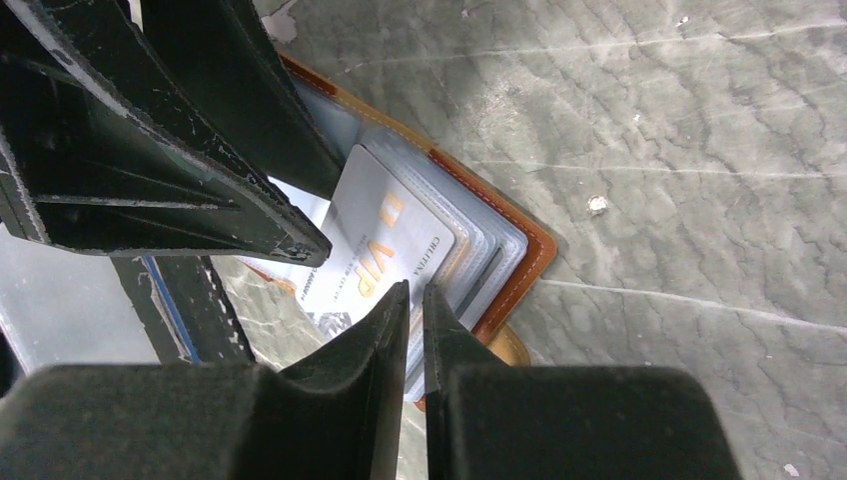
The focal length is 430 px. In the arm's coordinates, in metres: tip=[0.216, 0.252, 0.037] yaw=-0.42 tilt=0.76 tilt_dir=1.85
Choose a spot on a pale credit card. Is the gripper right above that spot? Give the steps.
Pale credit card: pixel (393, 240)
Going straight down, the gripper lands at: (453, 266)
Error right in the image ≈ -0.012 m
Error up in the image ≈ 0.015 m
Image right, in the arm's axes = (cos(yaw), sin(yaw)) = (cos(-0.42), sin(-0.42)) = (0.913, -0.408)
Image up, in the arm's axes = (-sin(yaw), cos(yaw)) = (0.408, 0.913)
Move = error right × image right + error up × image up = -0.012 × (0.913, -0.408) + 0.015 × (0.408, 0.913) = (-0.005, 0.019) m
Goal = tip + move = (0.216, 0.252) + (-0.005, 0.019) = (0.211, 0.271) m
Length of the move = √((-0.005)² + 0.019²) = 0.01965 m
Lined up (within 0.02 m)? 0.01965 < 0.02, so yes
